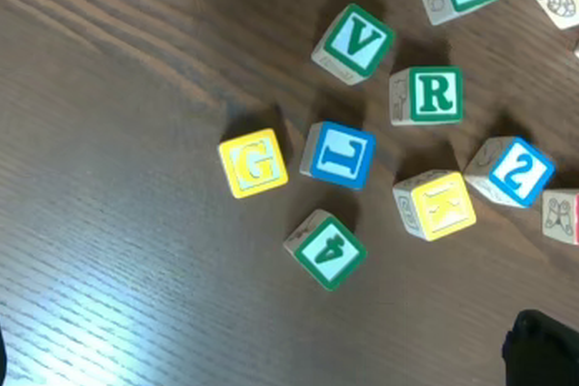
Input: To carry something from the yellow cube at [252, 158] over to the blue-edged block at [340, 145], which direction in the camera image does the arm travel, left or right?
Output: right
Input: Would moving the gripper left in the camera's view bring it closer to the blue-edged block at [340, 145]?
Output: no
